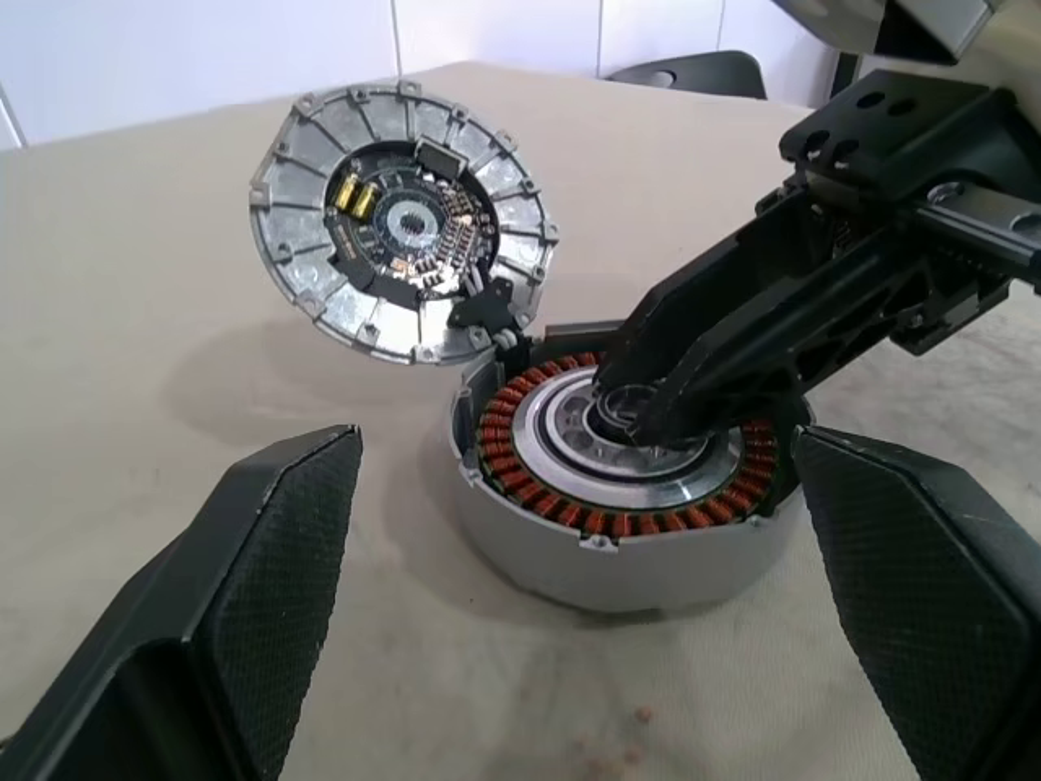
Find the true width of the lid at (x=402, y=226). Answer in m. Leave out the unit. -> 0.09
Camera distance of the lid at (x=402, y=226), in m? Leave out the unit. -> 0.19
